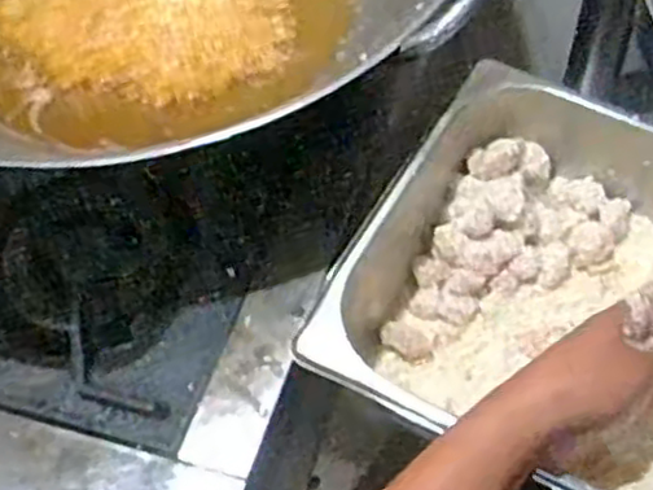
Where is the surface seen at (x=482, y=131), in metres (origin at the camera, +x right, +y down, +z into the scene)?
(0.114, -0.082, 0.644)

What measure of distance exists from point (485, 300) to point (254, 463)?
192mm

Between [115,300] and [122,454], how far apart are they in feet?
0.41

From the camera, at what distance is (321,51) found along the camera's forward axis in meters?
0.73

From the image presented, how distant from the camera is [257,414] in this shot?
621mm

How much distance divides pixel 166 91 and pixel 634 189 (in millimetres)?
368

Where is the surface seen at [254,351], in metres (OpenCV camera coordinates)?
(-0.051, 0.078, 0.645)

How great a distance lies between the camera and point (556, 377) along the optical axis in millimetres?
422

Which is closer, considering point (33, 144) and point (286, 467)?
point (286, 467)

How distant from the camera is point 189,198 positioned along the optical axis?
2.297 ft

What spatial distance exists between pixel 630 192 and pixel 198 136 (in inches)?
12.80

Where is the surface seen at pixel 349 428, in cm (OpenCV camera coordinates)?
(1.6, 12.9, 61.5)

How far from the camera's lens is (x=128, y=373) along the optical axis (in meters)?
0.65

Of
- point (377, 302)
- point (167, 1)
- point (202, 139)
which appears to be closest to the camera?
point (377, 302)

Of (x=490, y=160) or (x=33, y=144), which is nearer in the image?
(x=490, y=160)

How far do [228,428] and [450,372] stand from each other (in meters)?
0.16

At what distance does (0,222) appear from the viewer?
71.0cm

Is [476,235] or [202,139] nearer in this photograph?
[476,235]

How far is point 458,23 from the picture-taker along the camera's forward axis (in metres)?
0.53

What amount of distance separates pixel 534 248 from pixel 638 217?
0.09 meters

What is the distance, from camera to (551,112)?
62.5cm

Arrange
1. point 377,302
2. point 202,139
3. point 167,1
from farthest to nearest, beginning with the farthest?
1. point 167,1
2. point 202,139
3. point 377,302

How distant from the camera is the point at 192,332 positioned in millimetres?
670
